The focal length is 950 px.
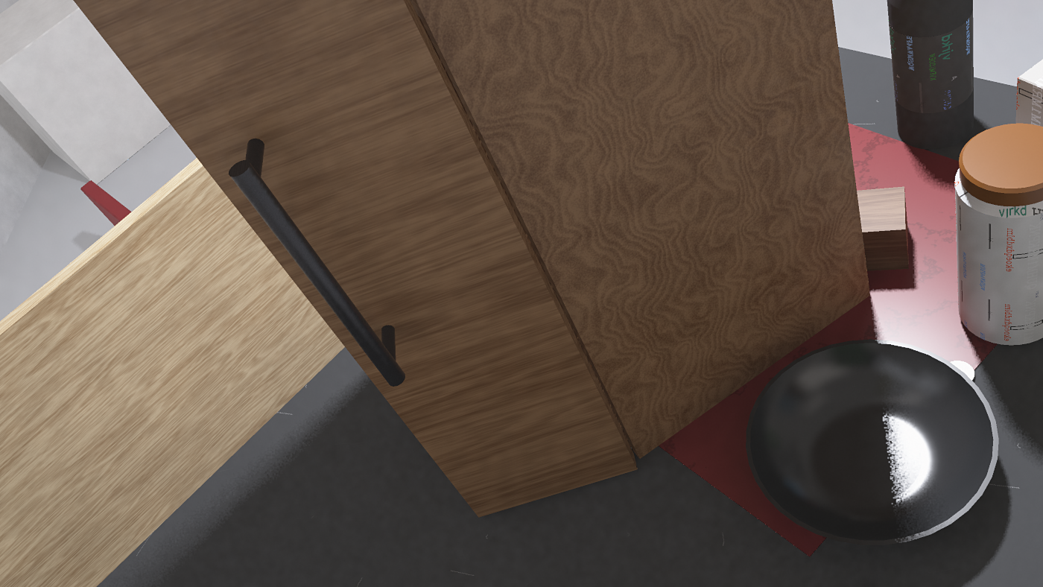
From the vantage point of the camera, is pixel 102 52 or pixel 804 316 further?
pixel 102 52

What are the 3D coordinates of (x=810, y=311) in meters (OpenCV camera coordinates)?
(0.213, 0.013, 0.702)

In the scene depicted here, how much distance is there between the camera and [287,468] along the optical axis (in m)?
0.818

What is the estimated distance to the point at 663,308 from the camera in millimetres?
622

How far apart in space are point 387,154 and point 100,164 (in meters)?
3.038

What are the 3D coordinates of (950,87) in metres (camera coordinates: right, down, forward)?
(0.339, -0.163, 0.752)

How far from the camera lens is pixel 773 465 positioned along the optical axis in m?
0.644

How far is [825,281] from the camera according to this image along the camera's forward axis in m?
0.690

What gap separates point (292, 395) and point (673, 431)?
0.587 meters

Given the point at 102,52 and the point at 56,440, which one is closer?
the point at 56,440

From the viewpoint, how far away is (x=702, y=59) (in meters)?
0.521

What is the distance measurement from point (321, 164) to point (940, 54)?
50.7 cm

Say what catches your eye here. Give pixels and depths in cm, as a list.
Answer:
- bowl [872, 442]: 64.5 cm

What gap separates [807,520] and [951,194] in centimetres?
31.8

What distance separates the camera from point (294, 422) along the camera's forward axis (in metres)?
0.851

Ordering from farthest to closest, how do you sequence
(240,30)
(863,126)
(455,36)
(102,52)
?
(102,52)
(863,126)
(455,36)
(240,30)

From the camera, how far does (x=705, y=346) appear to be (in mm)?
665

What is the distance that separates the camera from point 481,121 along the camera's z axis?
1.563 ft
